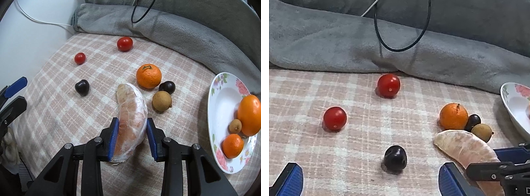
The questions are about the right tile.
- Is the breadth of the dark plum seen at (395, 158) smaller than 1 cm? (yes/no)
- No.
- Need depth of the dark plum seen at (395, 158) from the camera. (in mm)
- 207 mm.
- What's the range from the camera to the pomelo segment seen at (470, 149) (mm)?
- 226 mm.
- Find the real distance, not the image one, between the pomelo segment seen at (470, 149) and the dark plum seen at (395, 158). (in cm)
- 8.9 cm.
